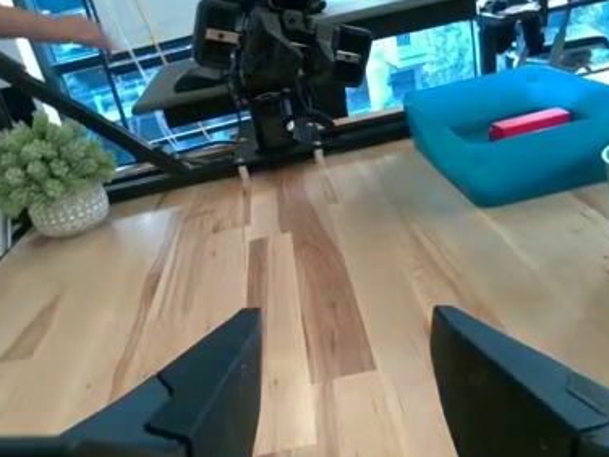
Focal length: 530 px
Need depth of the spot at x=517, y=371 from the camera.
About 0.075 m from the camera.
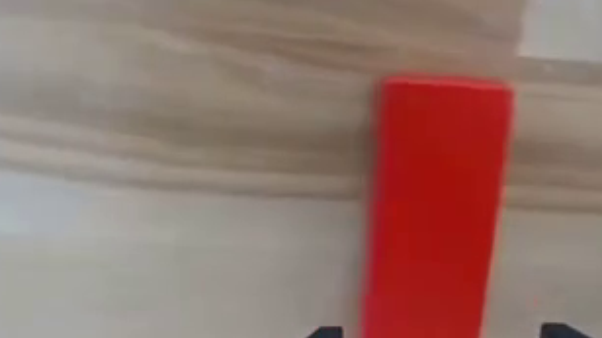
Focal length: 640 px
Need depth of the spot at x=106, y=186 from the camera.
About 0.142 m from the camera.
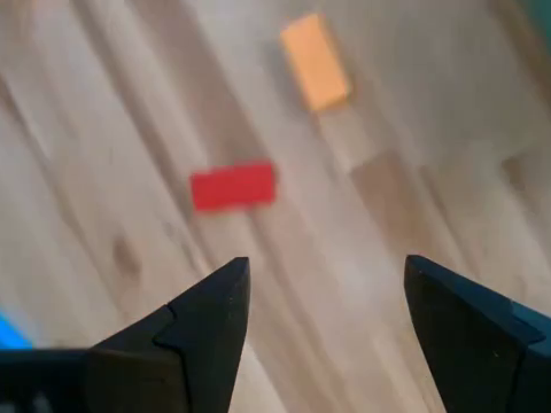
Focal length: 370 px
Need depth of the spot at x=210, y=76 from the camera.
About 0.290 m from the camera.
